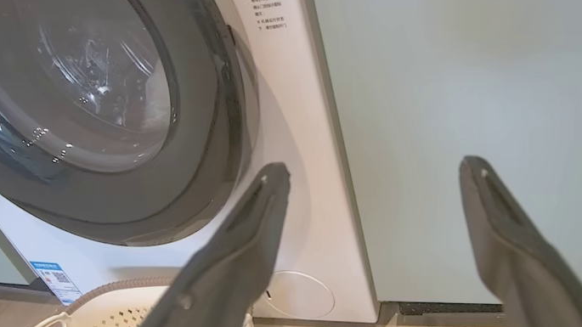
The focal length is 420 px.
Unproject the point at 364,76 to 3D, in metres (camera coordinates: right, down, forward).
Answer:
(0.073, -0.088, 0.410)

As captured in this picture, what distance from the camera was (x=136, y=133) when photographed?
1.914ft

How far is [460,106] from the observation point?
0.397 meters

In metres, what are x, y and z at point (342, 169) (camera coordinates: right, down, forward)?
(0.061, 0.007, 0.491)

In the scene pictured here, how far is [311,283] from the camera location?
63.3cm

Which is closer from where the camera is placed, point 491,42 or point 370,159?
point 491,42

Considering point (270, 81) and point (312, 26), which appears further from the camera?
point (270, 81)

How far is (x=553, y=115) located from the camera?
0.371m

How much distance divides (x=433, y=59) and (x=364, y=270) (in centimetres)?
32.8

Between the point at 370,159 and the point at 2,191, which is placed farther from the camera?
the point at 2,191

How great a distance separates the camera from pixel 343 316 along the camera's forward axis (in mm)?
662

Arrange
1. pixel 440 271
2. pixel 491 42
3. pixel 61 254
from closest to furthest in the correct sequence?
pixel 491 42 → pixel 440 271 → pixel 61 254

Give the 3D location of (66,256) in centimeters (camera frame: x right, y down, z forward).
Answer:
(-36.3, 15.1, 78.2)

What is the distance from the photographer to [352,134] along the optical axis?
0.456m

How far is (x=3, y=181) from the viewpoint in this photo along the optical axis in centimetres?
65.2

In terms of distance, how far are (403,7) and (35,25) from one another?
0.448 metres

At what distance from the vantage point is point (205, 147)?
493 millimetres

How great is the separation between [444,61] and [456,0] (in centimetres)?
6.0

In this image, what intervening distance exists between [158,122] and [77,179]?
15.8 cm

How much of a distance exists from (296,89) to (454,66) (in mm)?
166

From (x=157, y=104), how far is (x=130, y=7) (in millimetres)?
118

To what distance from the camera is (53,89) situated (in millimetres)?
610

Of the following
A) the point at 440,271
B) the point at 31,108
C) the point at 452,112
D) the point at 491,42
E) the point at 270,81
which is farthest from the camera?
the point at 31,108
